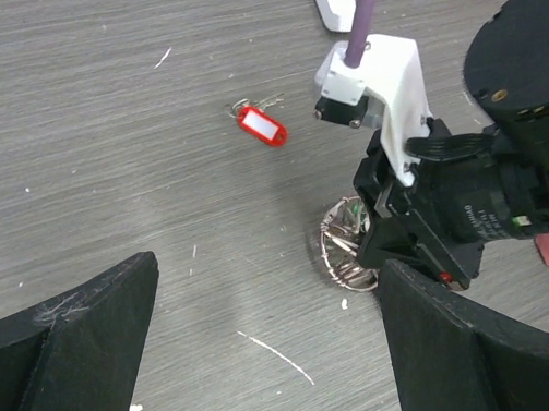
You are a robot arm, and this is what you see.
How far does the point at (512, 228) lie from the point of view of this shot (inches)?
~8.5 inches
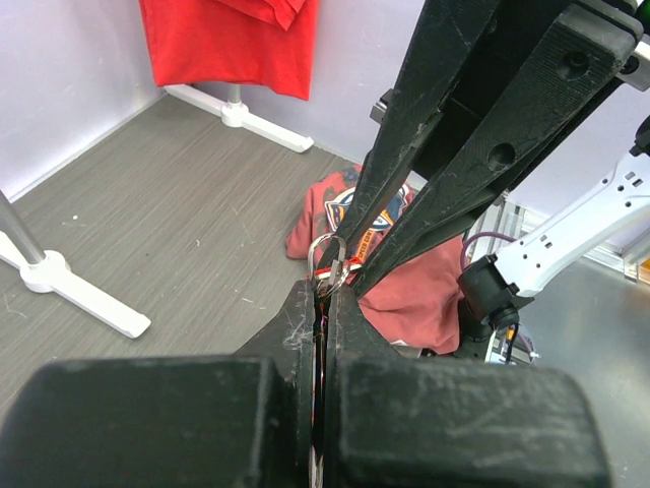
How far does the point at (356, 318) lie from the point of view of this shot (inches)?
~4.1 inches
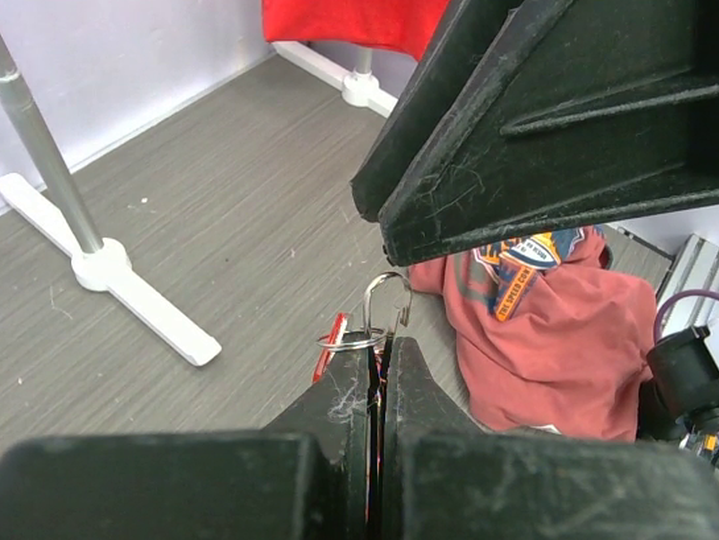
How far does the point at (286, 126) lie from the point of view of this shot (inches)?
~31.1 inches
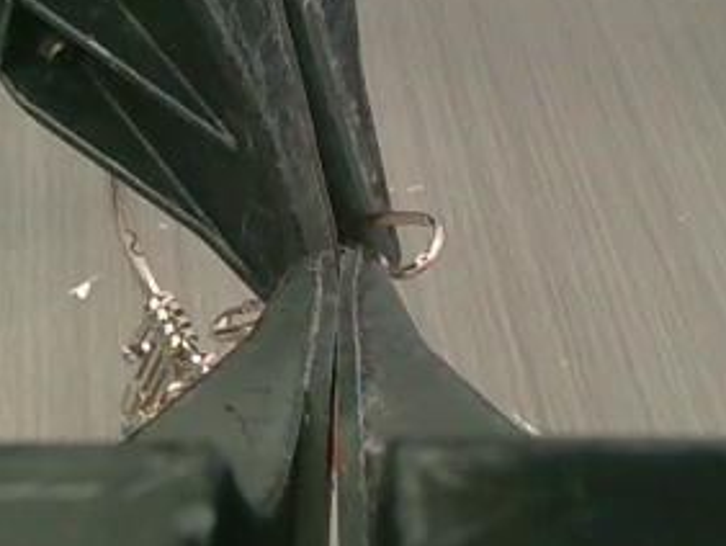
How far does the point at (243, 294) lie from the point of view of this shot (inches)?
~25.8 inches
